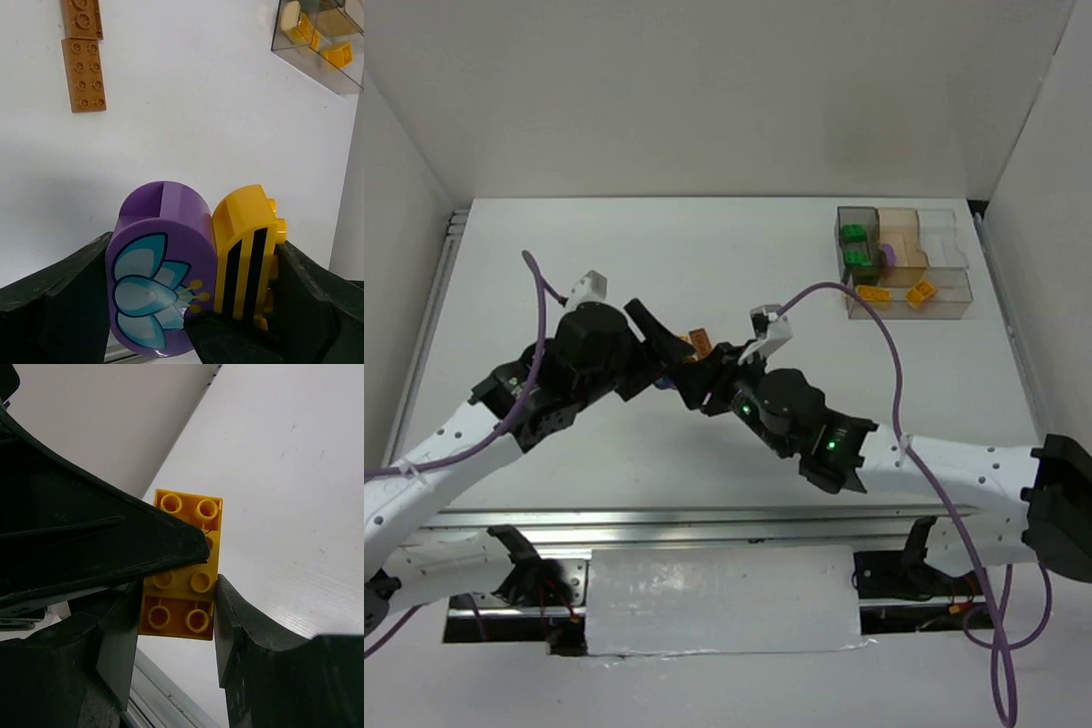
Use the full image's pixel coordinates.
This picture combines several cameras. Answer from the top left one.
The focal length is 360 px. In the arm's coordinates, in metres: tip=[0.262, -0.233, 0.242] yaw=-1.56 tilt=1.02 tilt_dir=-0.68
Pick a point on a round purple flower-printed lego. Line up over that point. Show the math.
Round purple flower-printed lego: at (157, 269)
Where the gripper would land: (195, 244)
Offset right in the picture ≈ -0.028 m
Offset up in the picture ≈ -0.002 m
Picture right, in the arm's axes = (cos(yaw), sin(yaw)) = (cos(-1.56), sin(-1.56)) = (0.011, -1.000)
Picture up, in the arm's axes = (-sin(yaw), cos(yaw)) = (1.000, 0.011)
Move = offset right × picture right + offset up × picture up = -0.028 × (0.011, -1.000) + (-0.002) × (1.000, 0.011) = (-0.002, 0.028) m
Target = tip + move = (0.262, -0.233) + (-0.002, 0.028) = (0.260, -0.205) m
Distance to move = √((-0.002)² + 0.028²) = 0.028 m
Lined up already (within 0.02 m)? 0.028 ≥ 0.02, so no
